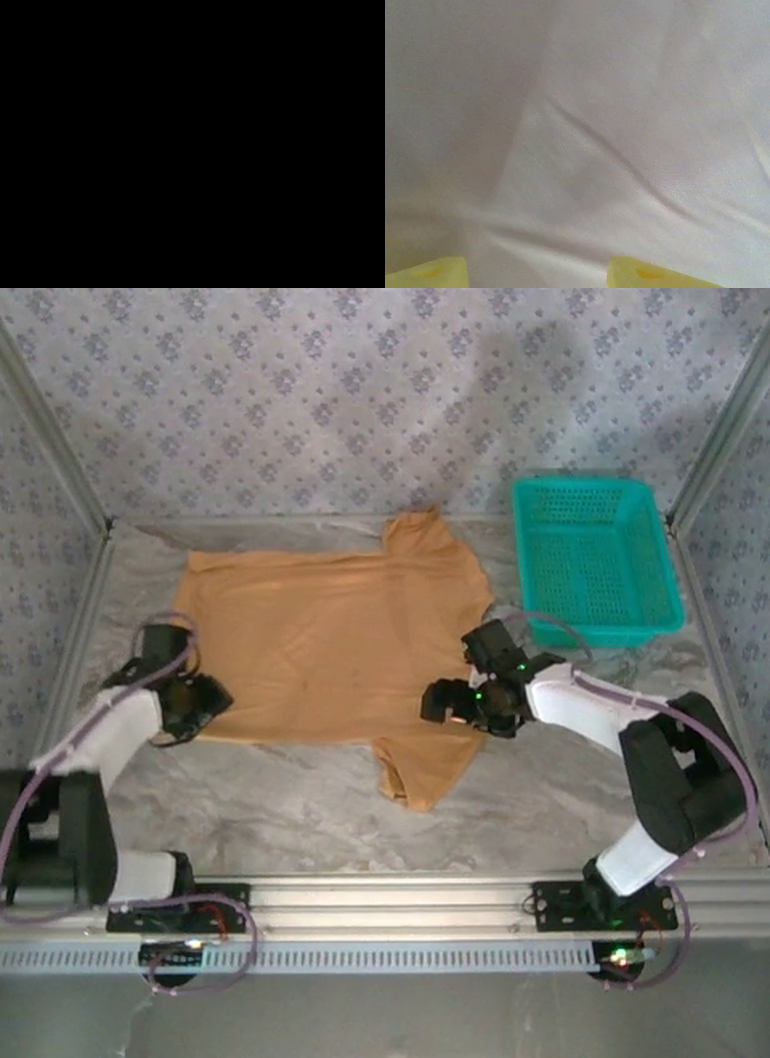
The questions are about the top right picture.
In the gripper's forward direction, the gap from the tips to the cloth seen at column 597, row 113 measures 2.8 centimeters.
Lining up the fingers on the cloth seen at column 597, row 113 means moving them 1.8 centimeters right and 3.7 centimeters up.
